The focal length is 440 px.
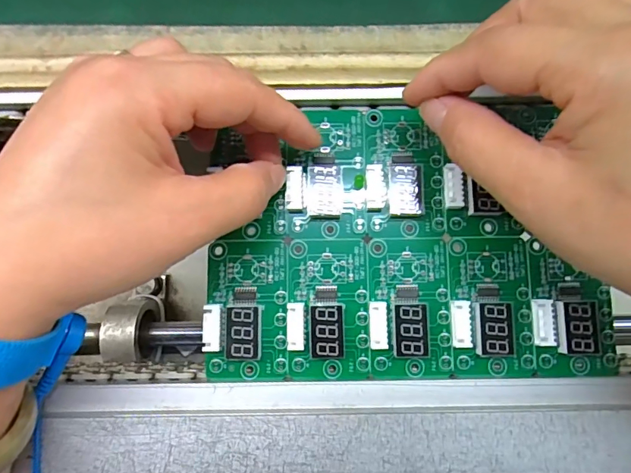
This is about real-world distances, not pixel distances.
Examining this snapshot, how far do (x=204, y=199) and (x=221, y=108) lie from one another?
3.2cm

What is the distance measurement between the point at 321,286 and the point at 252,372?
0.159ft

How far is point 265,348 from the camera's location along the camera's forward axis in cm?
19.8

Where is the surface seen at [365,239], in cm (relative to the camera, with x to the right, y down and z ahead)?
(2.3, 0.1, 20.3)

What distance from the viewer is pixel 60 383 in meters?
0.199

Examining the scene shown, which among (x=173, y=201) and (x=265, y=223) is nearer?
(x=173, y=201)

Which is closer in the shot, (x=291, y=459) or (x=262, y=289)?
(x=291, y=459)

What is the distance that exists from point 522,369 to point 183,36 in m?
0.213

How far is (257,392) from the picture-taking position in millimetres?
191

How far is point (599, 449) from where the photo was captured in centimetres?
17.6

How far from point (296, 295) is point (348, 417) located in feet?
0.184

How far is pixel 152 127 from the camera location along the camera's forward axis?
13.9cm

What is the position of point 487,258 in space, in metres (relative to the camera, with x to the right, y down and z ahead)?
(0.079, 0.010, 0.200)

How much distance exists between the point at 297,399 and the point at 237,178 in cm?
9.7

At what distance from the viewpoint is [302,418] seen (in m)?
0.182

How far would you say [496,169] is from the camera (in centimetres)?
14.7

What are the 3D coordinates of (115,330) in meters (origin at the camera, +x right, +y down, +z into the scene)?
(-0.114, 0.054, 0.256)

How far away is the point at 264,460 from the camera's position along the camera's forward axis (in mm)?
180

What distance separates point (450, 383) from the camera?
0.614 feet

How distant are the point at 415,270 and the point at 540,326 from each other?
59 mm

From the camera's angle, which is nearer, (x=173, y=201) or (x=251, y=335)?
(x=173, y=201)
